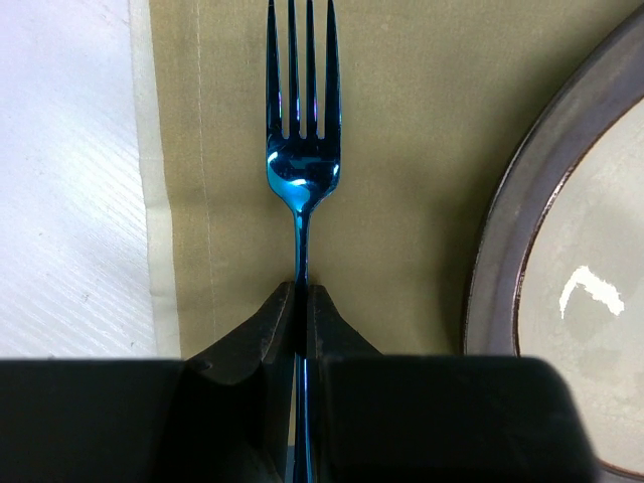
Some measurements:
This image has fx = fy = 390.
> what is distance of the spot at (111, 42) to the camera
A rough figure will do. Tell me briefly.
Roughly 5 in from the viewpoint.
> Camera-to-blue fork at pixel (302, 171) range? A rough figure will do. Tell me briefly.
Depth: 5 in.
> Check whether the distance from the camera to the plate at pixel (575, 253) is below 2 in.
No.
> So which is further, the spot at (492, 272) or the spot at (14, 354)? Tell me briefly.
Looks like the spot at (14, 354).
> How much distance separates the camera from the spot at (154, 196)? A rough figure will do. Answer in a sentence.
It's 5 in away.
